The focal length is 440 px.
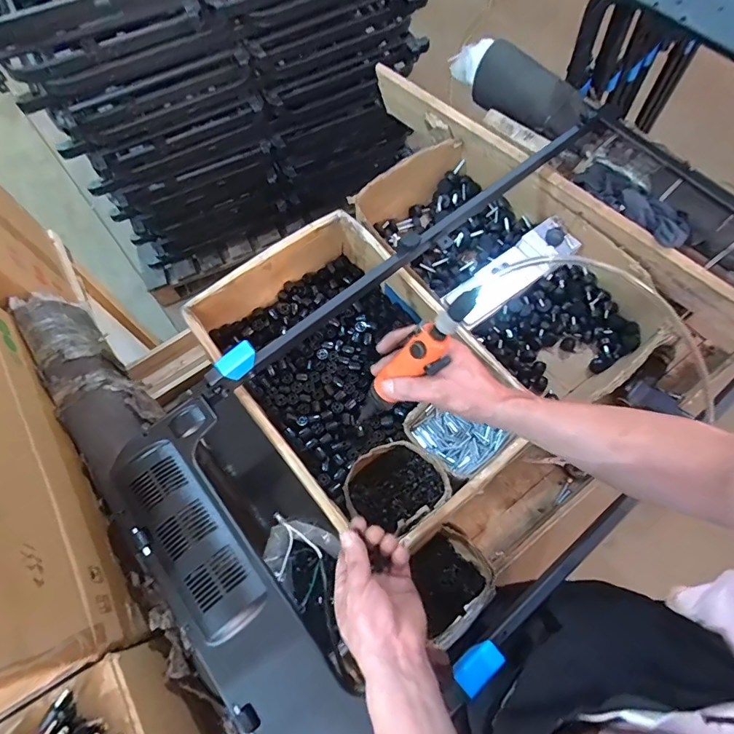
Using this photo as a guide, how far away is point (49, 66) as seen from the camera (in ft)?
3.441

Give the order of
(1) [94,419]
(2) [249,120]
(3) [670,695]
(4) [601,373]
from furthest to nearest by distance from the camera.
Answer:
(2) [249,120], (4) [601,373], (1) [94,419], (3) [670,695]

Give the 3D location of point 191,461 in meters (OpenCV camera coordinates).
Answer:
(-0.233, 0.125, 0.589)

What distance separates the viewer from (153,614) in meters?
0.557

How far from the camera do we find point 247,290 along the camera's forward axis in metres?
0.798

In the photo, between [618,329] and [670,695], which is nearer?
[670,695]

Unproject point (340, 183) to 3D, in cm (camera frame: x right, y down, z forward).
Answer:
(-10.7, -73.7, 178.1)

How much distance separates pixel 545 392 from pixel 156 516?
2.234 feet

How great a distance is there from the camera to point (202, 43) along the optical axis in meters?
1.094

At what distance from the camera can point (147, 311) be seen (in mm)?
1882

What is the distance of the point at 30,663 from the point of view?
400mm

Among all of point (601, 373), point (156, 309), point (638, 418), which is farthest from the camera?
point (156, 309)

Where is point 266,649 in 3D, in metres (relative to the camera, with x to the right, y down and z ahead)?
(-0.115, 0.323, 0.507)

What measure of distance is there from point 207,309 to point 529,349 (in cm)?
59.9

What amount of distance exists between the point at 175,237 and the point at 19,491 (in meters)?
1.289

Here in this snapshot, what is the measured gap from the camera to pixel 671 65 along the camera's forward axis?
121.4cm

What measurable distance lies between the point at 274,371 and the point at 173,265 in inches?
41.55

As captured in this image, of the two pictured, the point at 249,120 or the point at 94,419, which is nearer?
the point at 94,419

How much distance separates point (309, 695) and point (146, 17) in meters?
1.358

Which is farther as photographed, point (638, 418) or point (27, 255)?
point (27, 255)

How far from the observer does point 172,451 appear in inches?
23.16

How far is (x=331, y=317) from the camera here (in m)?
0.841

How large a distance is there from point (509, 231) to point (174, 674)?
0.946 metres
